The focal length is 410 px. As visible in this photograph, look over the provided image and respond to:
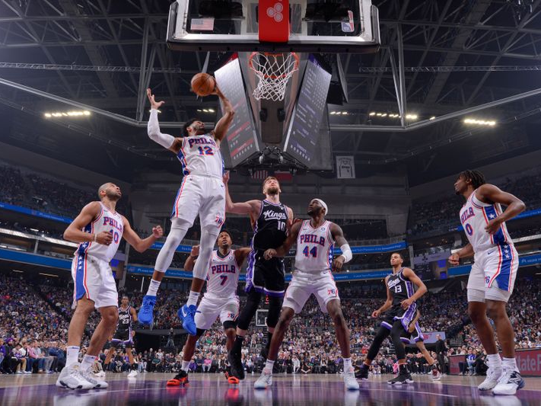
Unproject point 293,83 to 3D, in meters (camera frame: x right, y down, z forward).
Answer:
(0.64, -3.34, 11.33)

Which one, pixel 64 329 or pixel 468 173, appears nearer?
pixel 468 173

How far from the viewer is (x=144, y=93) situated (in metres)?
15.7

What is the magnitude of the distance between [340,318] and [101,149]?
3022cm

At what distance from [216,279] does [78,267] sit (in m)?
2.26

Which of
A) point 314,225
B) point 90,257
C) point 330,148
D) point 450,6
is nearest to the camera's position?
point 90,257

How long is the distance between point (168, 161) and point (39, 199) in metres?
9.51

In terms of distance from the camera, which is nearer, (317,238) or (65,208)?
(317,238)

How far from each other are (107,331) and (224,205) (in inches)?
71.6

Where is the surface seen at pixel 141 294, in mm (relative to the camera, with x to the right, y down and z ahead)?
(-9418, 6693, 29842)

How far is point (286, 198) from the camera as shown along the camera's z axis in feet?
108

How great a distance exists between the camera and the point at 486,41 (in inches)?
723

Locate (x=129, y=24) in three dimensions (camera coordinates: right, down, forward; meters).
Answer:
(-6.77, -8.56, 19.60)

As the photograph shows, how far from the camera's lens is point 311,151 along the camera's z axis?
1208cm

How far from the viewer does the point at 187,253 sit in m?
31.9

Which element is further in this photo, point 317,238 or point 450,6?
point 450,6

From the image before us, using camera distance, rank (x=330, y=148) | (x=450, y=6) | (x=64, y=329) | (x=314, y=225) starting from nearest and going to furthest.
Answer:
(x=314, y=225) < (x=330, y=148) < (x=450, y=6) < (x=64, y=329)

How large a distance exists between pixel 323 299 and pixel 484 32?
1967 cm

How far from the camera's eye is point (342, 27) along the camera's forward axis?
16.8ft

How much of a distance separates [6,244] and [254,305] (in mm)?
28037

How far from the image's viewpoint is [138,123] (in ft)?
45.8

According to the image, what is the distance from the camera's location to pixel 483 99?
84.1 ft

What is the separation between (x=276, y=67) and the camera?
33.7ft
